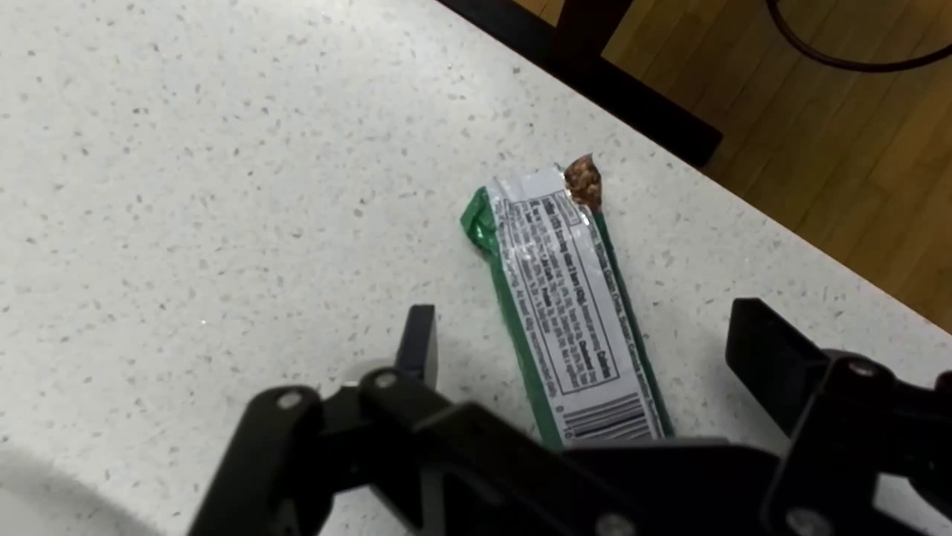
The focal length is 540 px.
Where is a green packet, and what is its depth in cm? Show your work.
Pixel: (533, 220)
Edges: (508, 329), (627, 295)
Size in the image = √((627 - 508)² + (329 - 295)²) = 124 px
Real size ≈ 3.9 cm
Distance from the camera = focal length · real size / size in the image = 540 · 3.9 / 124 = 17.0 cm
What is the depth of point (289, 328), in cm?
19.6
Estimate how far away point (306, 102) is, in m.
0.194
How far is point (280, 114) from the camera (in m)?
0.194
